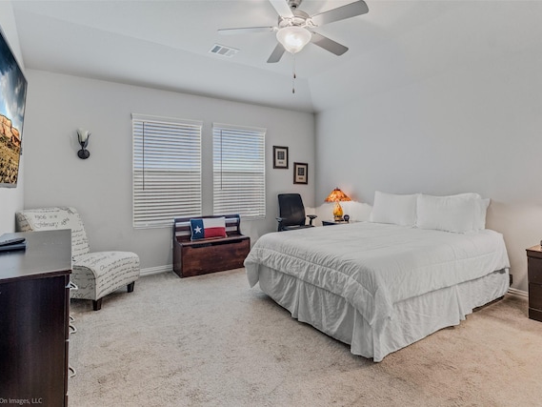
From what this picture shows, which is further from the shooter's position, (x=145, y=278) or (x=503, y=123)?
(x=145, y=278)

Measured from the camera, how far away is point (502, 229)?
334 cm

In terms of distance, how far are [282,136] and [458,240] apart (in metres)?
3.62

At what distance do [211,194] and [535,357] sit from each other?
4236 mm

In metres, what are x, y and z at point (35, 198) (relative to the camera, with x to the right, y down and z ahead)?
(-2.86, -0.06, 3.78)

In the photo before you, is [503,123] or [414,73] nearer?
[503,123]

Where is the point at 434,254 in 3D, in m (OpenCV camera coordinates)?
(1.38, 0.43, 2.48)

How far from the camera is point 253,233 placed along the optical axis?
5388mm

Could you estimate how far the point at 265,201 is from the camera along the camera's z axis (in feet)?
18.0

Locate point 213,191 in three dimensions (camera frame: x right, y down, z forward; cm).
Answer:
(-93, -20, 496)

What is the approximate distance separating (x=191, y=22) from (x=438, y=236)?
3.37 meters

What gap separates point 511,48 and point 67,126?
5295mm

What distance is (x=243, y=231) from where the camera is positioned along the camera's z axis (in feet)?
17.3

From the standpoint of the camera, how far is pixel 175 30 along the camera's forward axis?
3.30m

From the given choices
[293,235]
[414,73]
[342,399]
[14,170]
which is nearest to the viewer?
[342,399]

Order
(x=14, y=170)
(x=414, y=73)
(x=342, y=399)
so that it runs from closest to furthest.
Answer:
(x=342, y=399), (x=14, y=170), (x=414, y=73)

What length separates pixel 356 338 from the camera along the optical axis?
2.15 meters

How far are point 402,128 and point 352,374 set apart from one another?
11.7ft

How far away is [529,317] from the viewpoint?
107 inches

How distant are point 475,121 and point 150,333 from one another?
4.21 metres

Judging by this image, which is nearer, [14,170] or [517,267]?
[14,170]

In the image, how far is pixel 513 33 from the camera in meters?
2.99

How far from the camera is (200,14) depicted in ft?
9.84
